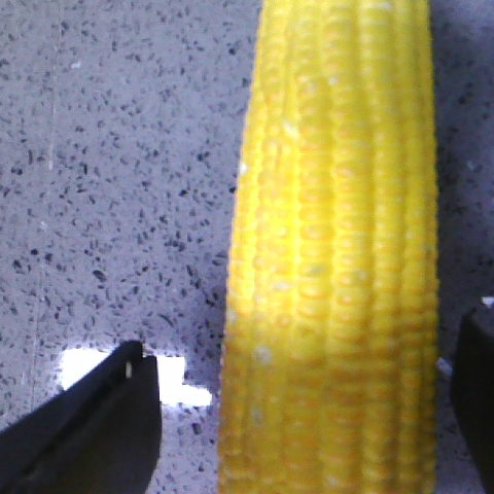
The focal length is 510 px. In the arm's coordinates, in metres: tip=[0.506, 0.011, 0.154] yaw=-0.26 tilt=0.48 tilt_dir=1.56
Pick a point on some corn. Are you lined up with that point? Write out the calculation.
Corn: at (332, 257)
Spot straight below the gripper: (306, 374)
Offset right in the image ≈ 0.009 m
Offset up in the image ≈ 0.026 m
Image right, in the arm's axes = (cos(yaw), sin(yaw)) = (cos(-0.26), sin(-0.26)) = (0.966, -0.257)
Image up, in the arm's axes = (-sin(yaw), cos(yaw)) = (0.257, 0.966)
Move = offset right × image right + offset up × image up = 0.009 × (0.966, -0.257) + 0.026 × (0.257, 0.966) = (0.015, 0.023) m
Goal = tip + move = (0.506, 0.011) + (0.015, 0.023) = (0.521, 0.034) m
Distance to move = √(0.015² + 0.023²) = 0.027 m
Lined up (within 0.02 m)? 0.027 ≥ 0.02, so no
